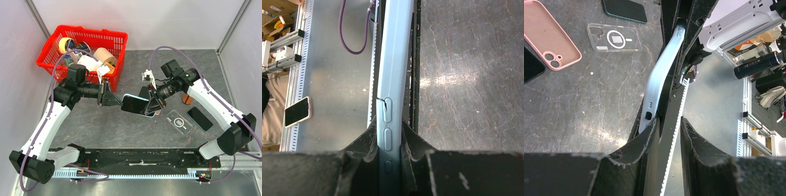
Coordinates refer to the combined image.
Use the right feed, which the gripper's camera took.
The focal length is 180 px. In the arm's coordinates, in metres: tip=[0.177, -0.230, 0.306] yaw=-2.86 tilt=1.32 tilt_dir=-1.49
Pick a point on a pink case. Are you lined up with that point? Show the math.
Pink case: pixel (540, 33)
Where the gripper would land if lowered straight down: (581, 148)
Error right in the image ~ -0.123 m
Error up in the image ~ 0.229 m
Image right, in the arm's axes = (cos(yaw), sin(yaw)) = (cos(-2.86), sin(-2.86)) = (-0.961, -0.278)
Image up, in the arm's axes = (-sin(yaw), cos(yaw)) = (0.278, -0.961)
Move = error right * image right + error up * image up = -0.123 * (-0.961, -0.278) + 0.229 * (0.278, -0.961) = (0.182, -0.186) m
New position = tip + move = (0.177, -0.230) + (0.182, -0.186) = (0.359, -0.416) m
Distance to move = sqrt(0.182**2 + (-0.186)**2) = 0.260 m
Lined up (within 0.02 m)? 0.260 >= 0.02, so no
